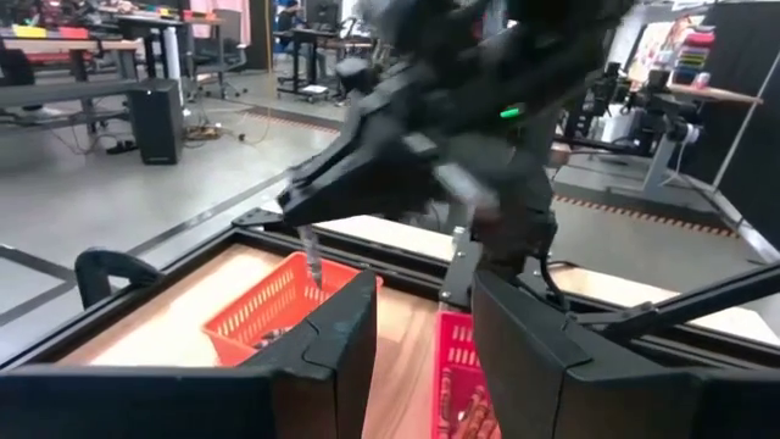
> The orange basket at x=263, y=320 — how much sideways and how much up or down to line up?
left 146 mm / down 182 mm
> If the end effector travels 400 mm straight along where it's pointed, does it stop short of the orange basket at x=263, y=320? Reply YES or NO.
NO
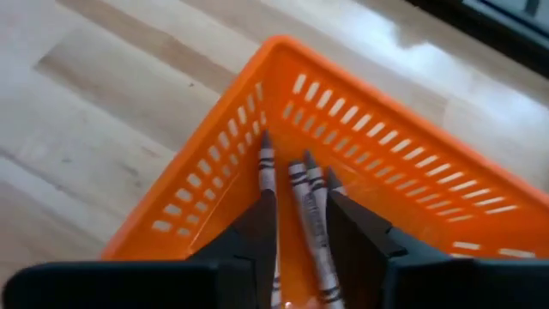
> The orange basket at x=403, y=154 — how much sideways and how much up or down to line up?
right 49 mm / up 8 mm
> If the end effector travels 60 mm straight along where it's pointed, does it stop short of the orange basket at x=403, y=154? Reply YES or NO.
NO
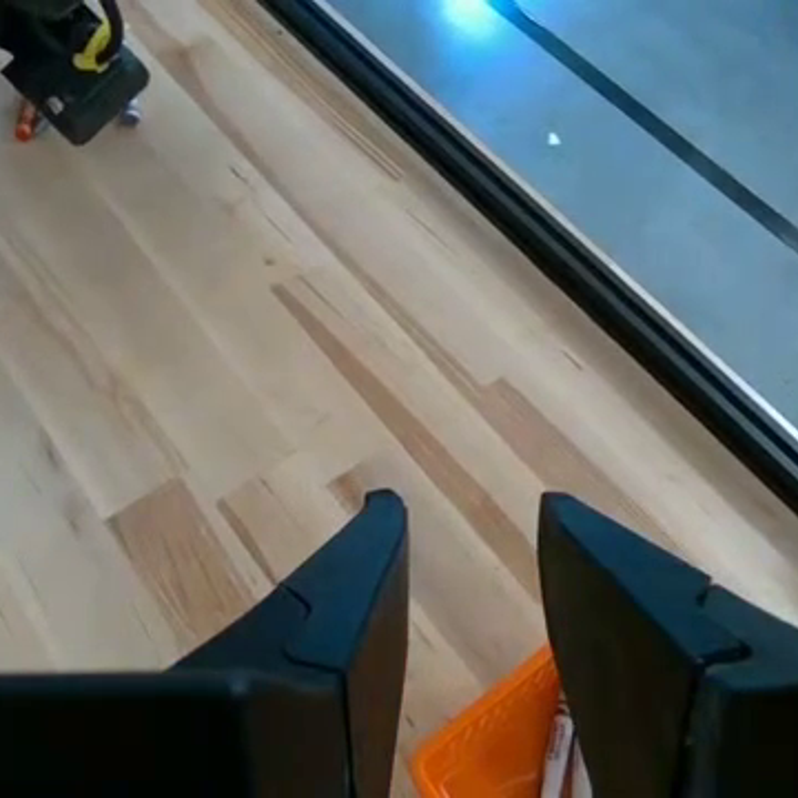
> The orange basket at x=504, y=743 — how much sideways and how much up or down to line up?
right 24 mm / down 180 mm
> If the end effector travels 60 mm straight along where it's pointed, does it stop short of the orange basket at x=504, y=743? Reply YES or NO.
YES
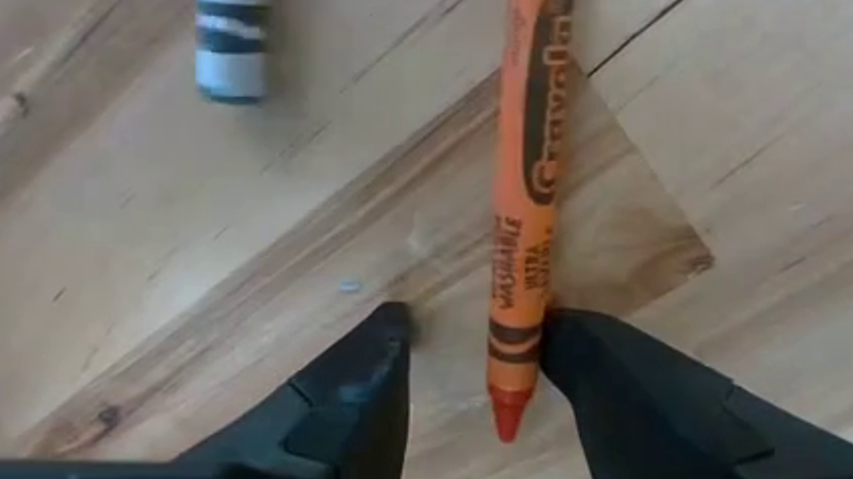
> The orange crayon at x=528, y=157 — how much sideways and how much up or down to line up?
right 1 mm / up 35 mm
